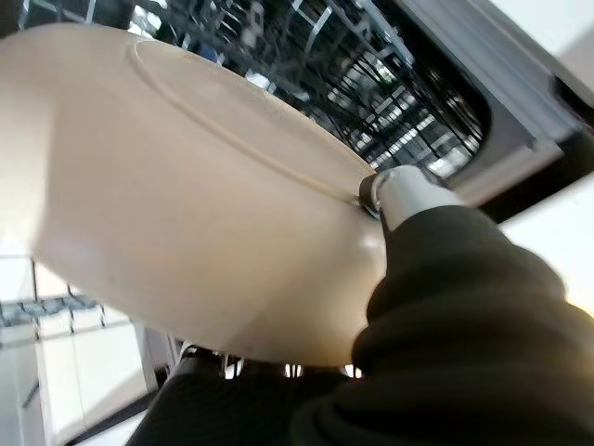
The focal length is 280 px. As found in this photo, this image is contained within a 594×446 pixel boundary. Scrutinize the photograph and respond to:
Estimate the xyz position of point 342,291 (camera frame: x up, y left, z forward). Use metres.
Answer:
(-0.021, -0.017, 0.093)

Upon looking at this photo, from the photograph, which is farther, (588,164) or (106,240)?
(588,164)

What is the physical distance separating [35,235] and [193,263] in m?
0.045

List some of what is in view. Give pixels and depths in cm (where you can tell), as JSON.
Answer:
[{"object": "plate", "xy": [186, 204], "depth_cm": 7.9}, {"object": "rack wires", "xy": [372, 84]}]

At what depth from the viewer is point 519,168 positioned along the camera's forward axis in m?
0.160

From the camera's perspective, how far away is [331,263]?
92mm

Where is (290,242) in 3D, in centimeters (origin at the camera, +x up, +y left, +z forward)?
(-0.5, 0.0, 8.8)

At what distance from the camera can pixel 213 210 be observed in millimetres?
81

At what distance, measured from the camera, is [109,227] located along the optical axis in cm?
8.0

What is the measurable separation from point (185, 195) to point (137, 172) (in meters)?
0.014

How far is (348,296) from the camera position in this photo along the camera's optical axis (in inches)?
3.70

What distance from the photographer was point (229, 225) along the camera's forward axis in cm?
8.2

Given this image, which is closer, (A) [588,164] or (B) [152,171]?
(B) [152,171]

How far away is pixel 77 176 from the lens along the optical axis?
81 millimetres

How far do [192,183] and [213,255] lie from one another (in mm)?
21

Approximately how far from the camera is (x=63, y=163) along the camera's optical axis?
0.081 metres
